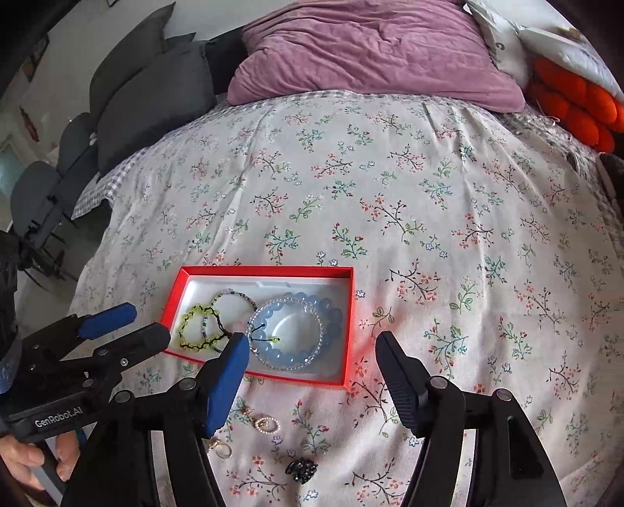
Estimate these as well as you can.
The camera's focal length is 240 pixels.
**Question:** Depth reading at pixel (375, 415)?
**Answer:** 17.3 centimeters

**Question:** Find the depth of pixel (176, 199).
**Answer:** 38.6 centimeters

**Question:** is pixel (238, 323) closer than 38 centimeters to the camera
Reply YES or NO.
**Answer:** YES

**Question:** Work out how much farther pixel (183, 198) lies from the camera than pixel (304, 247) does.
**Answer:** 9.8 centimeters

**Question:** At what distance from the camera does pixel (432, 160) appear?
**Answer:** 29.8 centimeters

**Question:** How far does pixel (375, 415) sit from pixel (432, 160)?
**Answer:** 33.9 centimeters

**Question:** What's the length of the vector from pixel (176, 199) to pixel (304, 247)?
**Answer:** 29.1 centimeters

